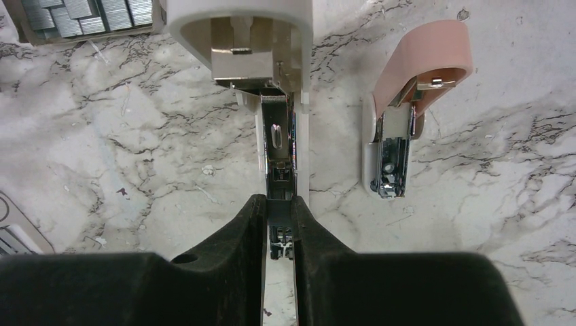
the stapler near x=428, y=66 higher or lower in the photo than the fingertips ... higher
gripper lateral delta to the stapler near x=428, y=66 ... right: 0.049 m
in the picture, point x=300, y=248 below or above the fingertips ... below
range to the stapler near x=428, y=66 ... 0.093 m
